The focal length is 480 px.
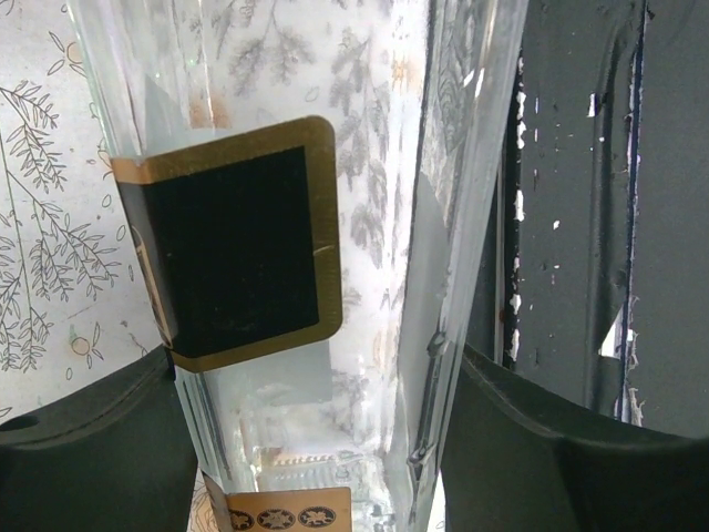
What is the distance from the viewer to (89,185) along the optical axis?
209mm

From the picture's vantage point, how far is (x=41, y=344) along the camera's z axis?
213 mm

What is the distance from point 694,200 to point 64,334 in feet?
1.05

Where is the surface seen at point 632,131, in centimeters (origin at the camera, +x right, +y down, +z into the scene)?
(13.8, -6.7, 24.5)

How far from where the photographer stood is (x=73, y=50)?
0.20 m

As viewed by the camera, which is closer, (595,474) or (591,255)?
(595,474)

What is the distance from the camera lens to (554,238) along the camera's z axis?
24.6 cm

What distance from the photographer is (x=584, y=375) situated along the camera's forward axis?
0.846 ft

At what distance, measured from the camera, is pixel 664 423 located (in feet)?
0.87

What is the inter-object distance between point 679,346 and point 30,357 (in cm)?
32.9

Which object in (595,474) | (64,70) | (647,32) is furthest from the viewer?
(647,32)

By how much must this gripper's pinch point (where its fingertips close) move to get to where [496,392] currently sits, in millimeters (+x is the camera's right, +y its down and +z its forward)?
(37, 4, -56)

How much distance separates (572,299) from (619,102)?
10.1 cm

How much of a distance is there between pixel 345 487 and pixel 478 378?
0.04 meters

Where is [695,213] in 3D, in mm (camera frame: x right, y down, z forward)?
(176, -27, 254)

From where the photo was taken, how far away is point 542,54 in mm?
234

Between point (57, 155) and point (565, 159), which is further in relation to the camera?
point (565, 159)

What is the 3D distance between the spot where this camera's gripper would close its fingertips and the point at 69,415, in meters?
0.08

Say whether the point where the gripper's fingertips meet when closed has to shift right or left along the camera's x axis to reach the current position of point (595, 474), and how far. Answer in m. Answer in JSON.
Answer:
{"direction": "right", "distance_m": 0.038}

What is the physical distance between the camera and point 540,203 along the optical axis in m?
0.24

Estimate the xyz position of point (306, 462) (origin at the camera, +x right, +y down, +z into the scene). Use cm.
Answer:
(-1.0, 4.0, 9.7)

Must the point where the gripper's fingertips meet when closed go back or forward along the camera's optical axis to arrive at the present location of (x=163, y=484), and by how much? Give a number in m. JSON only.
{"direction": "back", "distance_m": 0.055}

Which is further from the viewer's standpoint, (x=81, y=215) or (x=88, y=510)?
(x=81, y=215)

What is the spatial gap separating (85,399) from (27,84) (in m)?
0.18

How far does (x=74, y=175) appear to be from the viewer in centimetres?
20.7

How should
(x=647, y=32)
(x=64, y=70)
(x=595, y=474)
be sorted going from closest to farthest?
(x=595, y=474), (x=64, y=70), (x=647, y=32)

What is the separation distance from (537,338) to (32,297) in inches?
9.76
